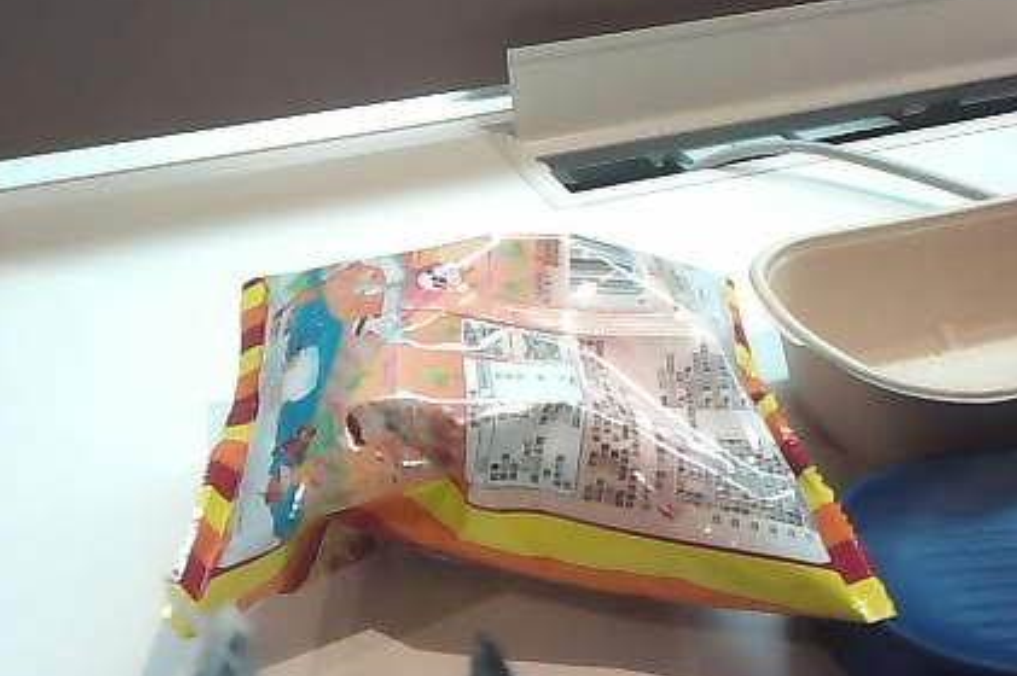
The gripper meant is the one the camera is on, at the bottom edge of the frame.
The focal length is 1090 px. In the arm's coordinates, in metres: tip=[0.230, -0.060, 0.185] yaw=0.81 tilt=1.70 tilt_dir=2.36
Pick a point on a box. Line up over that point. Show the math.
Box: pixel (998, 317)
Spot straight below the gripper: below the picture
Offset right in the picture ≈ 0.204 m
Offset up in the picture ≈ 0.315 m
Picture right, in the arm's axes = (cos(yaw), sin(yaw)) = (cos(0.81), sin(0.81)) = (0.689, 0.724)
Picture up, in the arm's axes = (-sin(yaw), cos(yaw)) = (-0.724, 0.689)
Move = offset right · picture right + offset up · picture up = 0.204 · (0.689, 0.724) + 0.315 · (-0.724, 0.689) = (-0.088, 0.365) m
New position = tip + move = (0.230, -0.060) + (-0.088, 0.365) = (0.142, 0.305) m
Length of the move = √((-0.088)² + 0.365²) = 0.375 m
Already lined up (within 0.02 m)? 0.375 ≥ 0.02, so no
